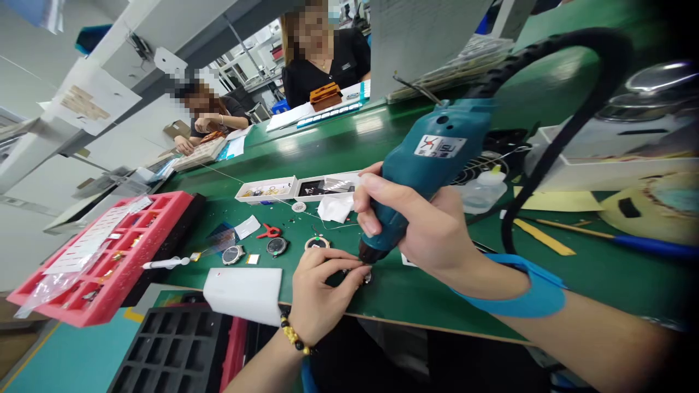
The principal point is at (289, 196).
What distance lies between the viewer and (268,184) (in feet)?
1.584

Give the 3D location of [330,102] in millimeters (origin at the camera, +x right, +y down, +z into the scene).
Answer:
(173, -530, 727)

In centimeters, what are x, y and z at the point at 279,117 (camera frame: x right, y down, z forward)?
(-5.8, -55.9, 91.6)

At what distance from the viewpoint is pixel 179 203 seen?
0.448 m

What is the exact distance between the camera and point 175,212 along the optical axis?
1.428ft

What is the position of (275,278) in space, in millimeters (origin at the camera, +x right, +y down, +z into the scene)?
(-26, 192, 297)

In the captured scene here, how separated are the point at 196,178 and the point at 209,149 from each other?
10.28 inches

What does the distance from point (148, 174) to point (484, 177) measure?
54.80 inches

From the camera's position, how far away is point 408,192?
0.375ft

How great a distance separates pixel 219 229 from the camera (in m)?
0.472

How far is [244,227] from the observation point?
1.410 feet

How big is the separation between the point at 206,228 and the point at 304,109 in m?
0.837

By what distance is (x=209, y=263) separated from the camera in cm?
40.3

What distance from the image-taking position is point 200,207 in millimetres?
556

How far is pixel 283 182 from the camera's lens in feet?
1.522
